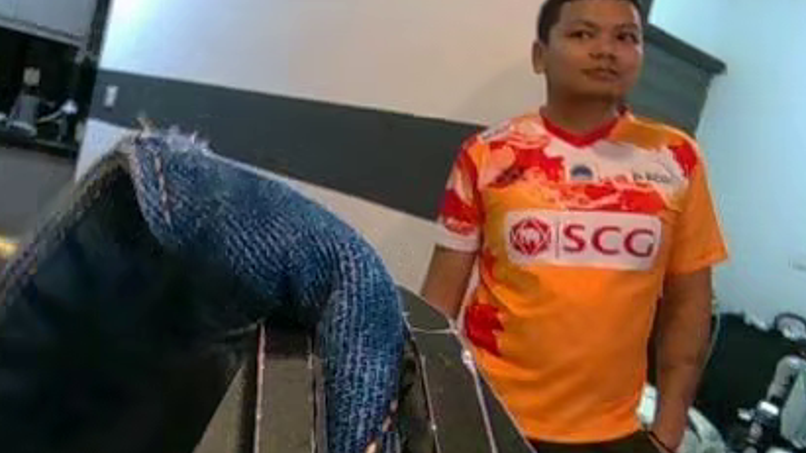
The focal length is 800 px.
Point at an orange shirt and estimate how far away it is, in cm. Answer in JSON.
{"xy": [583, 281], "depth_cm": 115.7}
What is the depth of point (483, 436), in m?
0.074
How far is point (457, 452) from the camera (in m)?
0.072
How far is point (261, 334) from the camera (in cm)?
8.5
